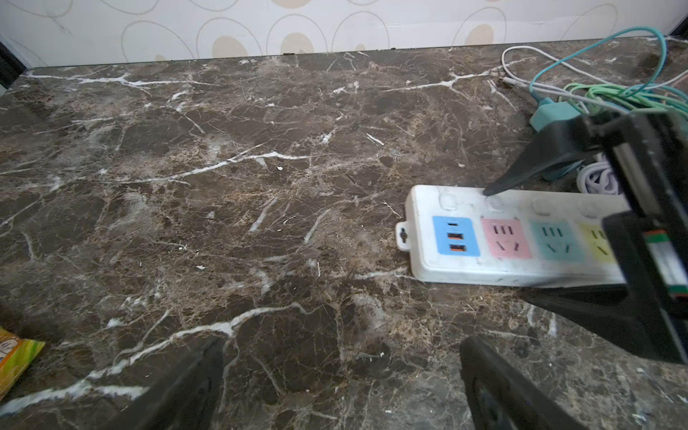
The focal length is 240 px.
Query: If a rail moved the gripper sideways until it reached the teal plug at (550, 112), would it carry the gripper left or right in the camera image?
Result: right
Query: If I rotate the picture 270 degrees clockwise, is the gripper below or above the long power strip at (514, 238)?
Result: below
